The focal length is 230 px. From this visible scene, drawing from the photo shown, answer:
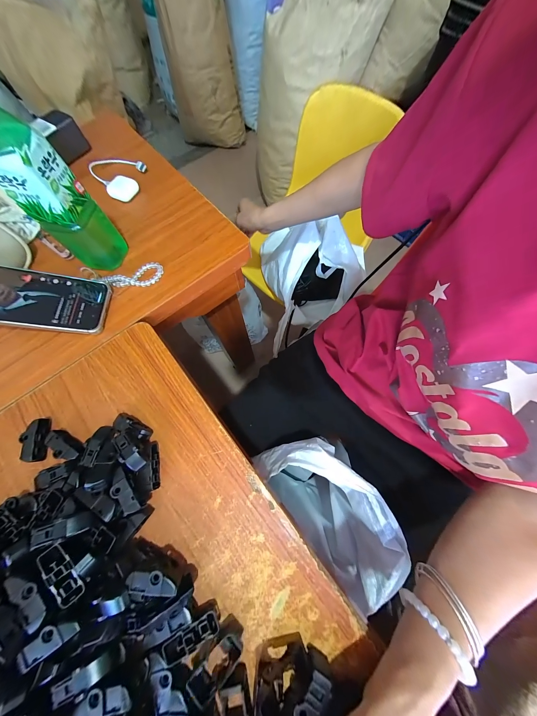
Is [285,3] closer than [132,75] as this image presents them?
Yes

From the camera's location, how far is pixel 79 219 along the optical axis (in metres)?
0.283

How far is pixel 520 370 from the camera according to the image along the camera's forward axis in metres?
0.165

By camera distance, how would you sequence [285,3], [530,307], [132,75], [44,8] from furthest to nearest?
1. [132,75]
2. [44,8]
3. [285,3]
4. [530,307]

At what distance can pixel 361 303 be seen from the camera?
1.290ft

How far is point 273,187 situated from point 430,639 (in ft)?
4.267

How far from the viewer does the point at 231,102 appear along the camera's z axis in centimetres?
117.8

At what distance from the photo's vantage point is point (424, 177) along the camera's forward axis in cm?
19.0

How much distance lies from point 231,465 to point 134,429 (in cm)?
11.9

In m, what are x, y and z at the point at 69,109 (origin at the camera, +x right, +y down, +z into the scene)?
(-0.771, -0.965, 0.892)

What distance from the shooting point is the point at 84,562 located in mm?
198

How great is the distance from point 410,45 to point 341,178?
2.886 ft

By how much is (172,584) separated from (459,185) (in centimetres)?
39.9

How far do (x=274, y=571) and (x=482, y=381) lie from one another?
10.11 inches

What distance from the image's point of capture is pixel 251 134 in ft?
4.252

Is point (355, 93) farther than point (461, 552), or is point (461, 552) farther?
point (355, 93)

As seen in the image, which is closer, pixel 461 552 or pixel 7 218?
pixel 461 552

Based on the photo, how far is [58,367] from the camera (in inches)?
12.18

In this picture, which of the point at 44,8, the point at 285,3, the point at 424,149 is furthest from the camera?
the point at 44,8

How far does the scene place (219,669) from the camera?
204 mm

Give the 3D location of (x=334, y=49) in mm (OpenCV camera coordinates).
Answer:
(194, -908, 676)

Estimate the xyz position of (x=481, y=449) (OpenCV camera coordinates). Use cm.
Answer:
(18.0, 7.7, 19.4)

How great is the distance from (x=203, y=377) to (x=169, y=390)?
661 mm
